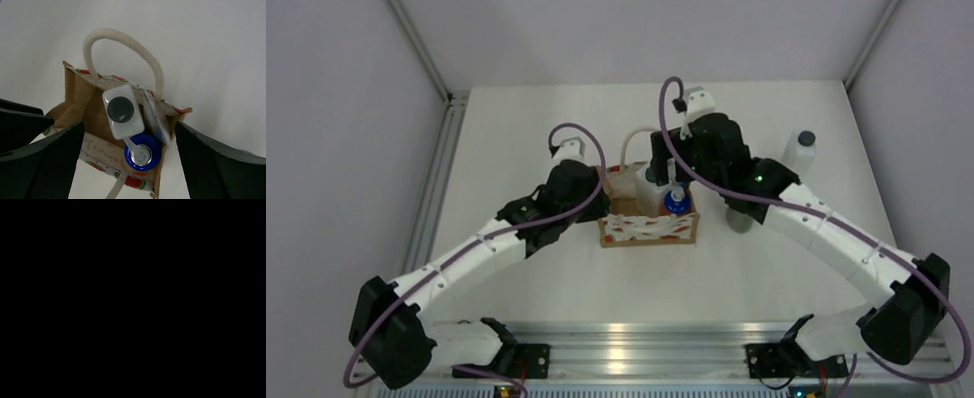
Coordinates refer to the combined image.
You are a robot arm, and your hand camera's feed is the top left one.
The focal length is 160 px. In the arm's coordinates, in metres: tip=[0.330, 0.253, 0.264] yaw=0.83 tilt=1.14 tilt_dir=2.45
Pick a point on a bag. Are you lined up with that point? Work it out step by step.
Bag: at (75, 97)
Where the gripper would land if lowered straight down: (136, 130)
Offset right in the picture ≈ -0.130 m
Offset up in the picture ≈ 0.074 m
Picture right, in the arm's axes = (cos(yaw), sin(yaw)) = (cos(0.83), sin(0.83)) = (0.675, 0.738)
Picture up, in the arm's axes = (-sin(yaw), cos(yaw)) = (-0.738, 0.675)
Move = offset right × picture right + offset up × picture up = -0.130 × (0.675, 0.738) + 0.074 × (-0.738, 0.675) = (-0.142, -0.046) m
Target = tip + move = (0.330, 0.253) + (-0.142, -0.046) = (0.188, 0.207) m
Length of the move = √((-0.142)² + (-0.046)²) = 0.149 m
Lined up (within 0.02 m)? 0.149 ≥ 0.02, so no
